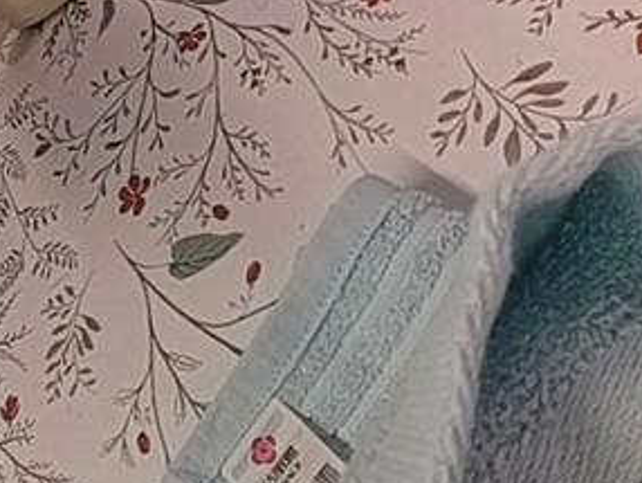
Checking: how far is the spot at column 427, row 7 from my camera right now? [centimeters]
roughly 26.8cm
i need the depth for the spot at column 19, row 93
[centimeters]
roughly 38.8cm
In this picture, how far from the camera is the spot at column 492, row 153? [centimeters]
roughly 23.2cm
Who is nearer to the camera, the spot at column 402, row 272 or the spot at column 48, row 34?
the spot at column 402, row 272
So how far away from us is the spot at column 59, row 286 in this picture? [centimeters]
roughly 31.1cm
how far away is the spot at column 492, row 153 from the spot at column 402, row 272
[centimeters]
roughly 4.9cm
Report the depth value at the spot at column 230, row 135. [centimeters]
roughly 29.2cm
